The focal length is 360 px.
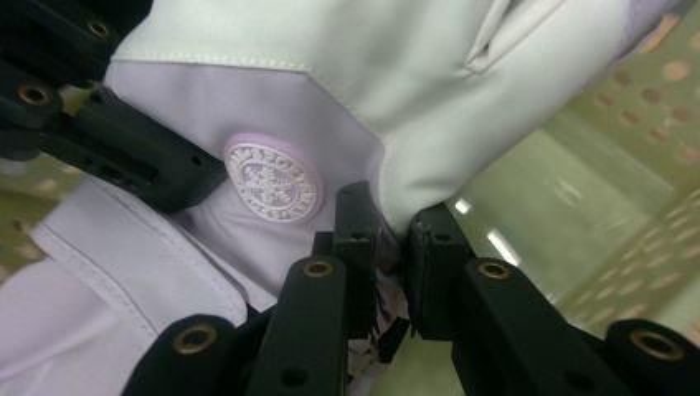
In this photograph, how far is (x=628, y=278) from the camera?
0.144 metres

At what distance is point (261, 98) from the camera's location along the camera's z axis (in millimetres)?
80

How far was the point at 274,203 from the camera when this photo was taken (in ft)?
0.290

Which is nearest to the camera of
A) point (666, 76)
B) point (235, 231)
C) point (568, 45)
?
point (568, 45)

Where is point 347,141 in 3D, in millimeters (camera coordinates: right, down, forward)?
(0, -13, 86)

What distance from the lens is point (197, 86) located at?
0.263 feet

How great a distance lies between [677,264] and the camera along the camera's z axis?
0.397 feet

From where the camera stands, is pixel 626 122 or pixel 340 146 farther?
pixel 626 122

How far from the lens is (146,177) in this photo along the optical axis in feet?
0.277

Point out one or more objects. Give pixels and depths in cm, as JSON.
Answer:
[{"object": "glove", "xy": [388, 190], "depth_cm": 8.6}, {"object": "round snowflake badge", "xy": [273, 179], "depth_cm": 8.6}]

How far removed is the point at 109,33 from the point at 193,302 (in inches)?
3.13

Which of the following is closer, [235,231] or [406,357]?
[235,231]

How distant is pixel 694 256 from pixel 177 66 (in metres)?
0.163

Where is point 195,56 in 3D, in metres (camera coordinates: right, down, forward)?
(-0.033, -0.030, 0.077)

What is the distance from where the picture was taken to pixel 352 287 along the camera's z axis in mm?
73

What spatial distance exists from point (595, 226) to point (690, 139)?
0.056m

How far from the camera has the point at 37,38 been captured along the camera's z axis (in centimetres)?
10.0

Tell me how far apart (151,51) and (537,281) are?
0.182 m
